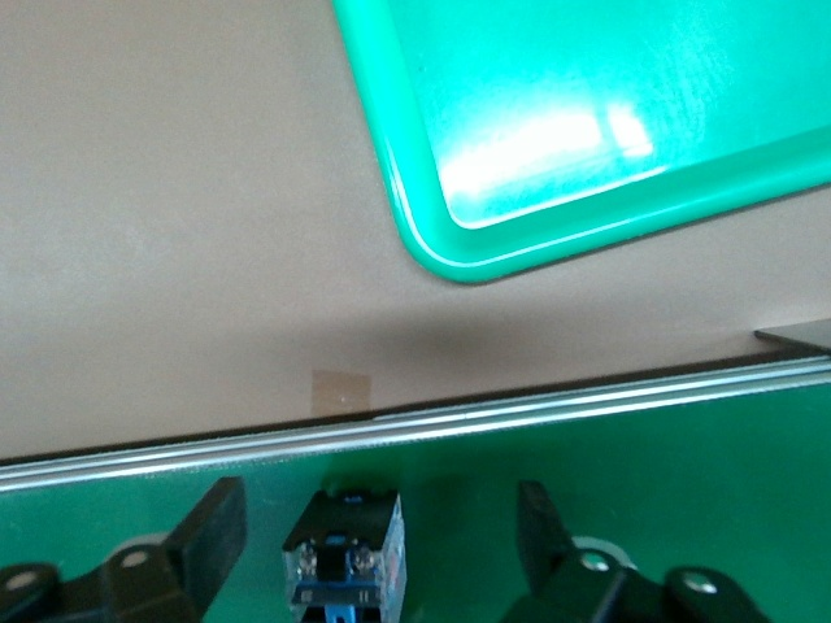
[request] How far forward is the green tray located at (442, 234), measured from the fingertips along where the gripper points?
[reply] 0.059 meters.
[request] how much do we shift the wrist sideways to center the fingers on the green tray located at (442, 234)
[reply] 0.021 meters right.
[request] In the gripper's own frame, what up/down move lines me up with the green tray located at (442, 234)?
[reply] 0.087 meters up.
